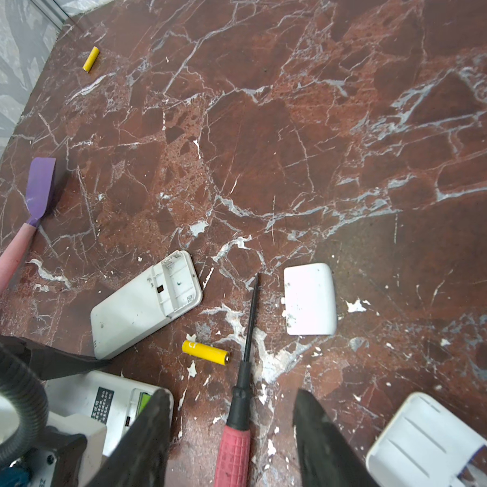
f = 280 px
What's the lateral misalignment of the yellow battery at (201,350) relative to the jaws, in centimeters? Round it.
left by 2 centimeters
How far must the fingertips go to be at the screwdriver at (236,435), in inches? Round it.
approx. 5 inches
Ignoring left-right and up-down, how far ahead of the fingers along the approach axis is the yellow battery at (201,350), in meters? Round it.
approx. 0.11 meters
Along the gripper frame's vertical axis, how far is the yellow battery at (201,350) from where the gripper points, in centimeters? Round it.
down by 9 centimeters
